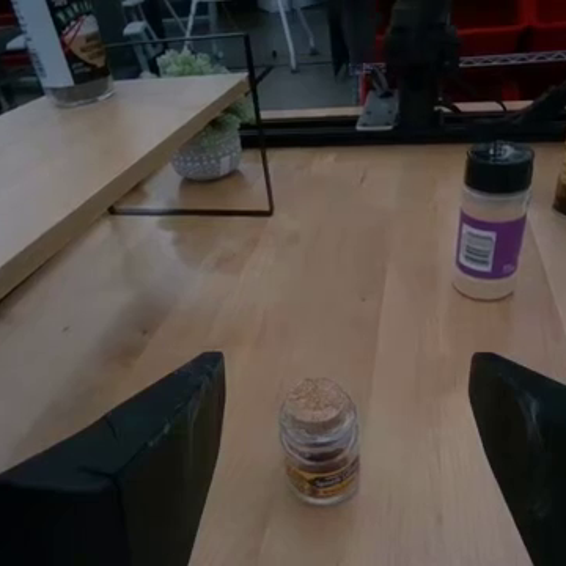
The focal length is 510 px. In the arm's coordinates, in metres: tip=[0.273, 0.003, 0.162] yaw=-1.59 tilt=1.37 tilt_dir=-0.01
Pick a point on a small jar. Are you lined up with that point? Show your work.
Small jar: pixel (319, 426)
Going straight down, the gripper lands: below the image
Gap right in the image ≈ -0.010 m
Gap up in the image ≈ 0.087 m
Image right, in the arm's axes = (cos(yaw), sin(yaw)) = (cos(-1.59), sin(-1.59)) = (-0.019, -1.000)
Image up, in the arm's axes = (-sin(yaw), cos(yaw)) = (1.000, -0.019)
Move = gap right × image right + gap up × image up = -0.010 × (-0.019, -1.000) + 0.087 × (1.000, -0.019) = (0.087, 0.008) m
Goal = tip + move = (0.273, 0.003) + (0.087, 0.008) = (0.360, 0.011) m
Length of the move = √(0.087² + 0.008²) = 0.087 m
Lined up (within 0.02 m)? 0.087 ≥ 0.02, so no
